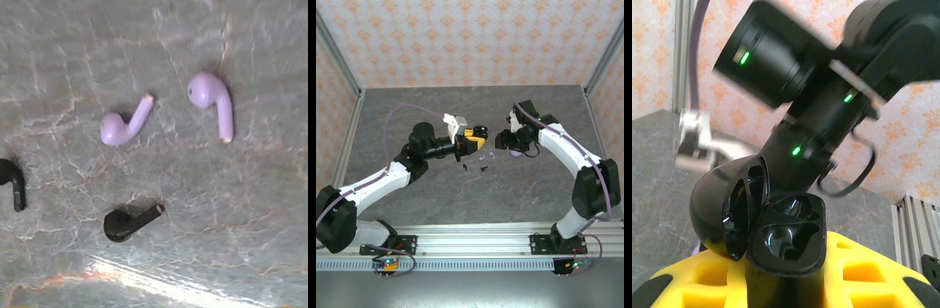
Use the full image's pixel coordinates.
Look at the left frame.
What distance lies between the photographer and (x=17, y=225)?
0.271 meters

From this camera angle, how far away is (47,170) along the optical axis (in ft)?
0.836

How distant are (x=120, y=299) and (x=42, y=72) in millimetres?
131

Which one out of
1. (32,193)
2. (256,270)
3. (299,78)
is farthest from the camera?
(32,193)

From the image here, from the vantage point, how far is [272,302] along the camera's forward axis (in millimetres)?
211

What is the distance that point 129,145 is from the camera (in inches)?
9.07

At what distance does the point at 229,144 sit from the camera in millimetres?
208

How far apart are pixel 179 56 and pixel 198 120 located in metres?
0.031

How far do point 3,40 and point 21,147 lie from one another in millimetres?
62

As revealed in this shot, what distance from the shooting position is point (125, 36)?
222 millimetres

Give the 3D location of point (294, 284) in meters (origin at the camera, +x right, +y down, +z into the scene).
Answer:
(0.064, 0.059, 0.205)

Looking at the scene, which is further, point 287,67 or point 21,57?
point 21,57

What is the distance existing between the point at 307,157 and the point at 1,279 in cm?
20.1

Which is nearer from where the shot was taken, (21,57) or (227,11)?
(227,11)

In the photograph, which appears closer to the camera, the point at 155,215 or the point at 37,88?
the point at 155,215

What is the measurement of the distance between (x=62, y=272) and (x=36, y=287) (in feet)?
0.078

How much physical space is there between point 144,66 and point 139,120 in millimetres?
26

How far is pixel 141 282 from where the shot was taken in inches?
9.45

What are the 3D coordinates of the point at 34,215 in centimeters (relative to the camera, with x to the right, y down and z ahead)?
(-7.0, 3.6, 26.4)

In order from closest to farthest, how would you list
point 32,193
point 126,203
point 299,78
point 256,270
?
point 299,78 < point 256,270 < point 126,203 < point 32,193

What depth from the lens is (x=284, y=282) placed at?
0.679 feet

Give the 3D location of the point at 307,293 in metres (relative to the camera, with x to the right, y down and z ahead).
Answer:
(0.069, 0.063, 0.203)

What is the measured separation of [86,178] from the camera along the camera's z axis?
9.63 inches
